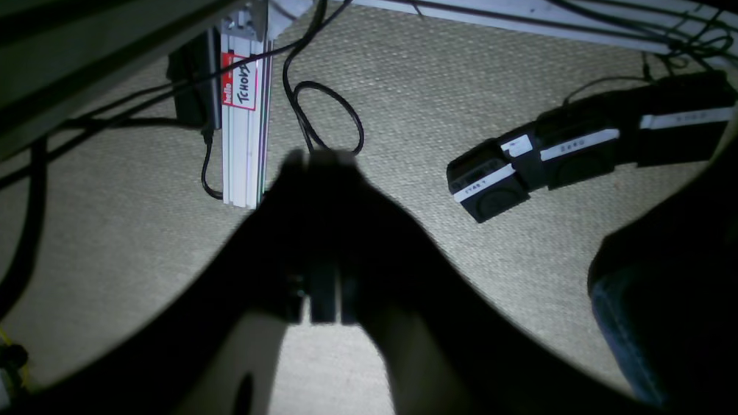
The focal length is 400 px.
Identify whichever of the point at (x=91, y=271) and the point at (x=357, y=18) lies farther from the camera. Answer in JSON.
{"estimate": "point at (x=91, y=271)"}
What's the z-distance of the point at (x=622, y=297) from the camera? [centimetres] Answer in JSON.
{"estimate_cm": 67.1}
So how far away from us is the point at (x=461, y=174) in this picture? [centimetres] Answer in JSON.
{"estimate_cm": 66.2}
